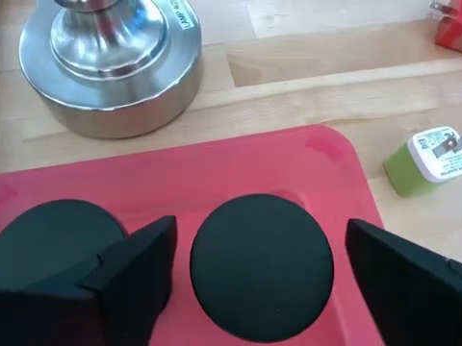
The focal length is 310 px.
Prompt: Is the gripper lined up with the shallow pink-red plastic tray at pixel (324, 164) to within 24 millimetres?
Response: Nope.

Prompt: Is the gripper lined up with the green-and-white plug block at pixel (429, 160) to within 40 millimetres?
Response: Nope.

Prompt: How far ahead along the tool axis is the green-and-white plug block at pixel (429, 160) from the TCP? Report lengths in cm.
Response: 8.4

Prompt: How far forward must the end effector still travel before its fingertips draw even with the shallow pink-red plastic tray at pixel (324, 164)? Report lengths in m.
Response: 0.071

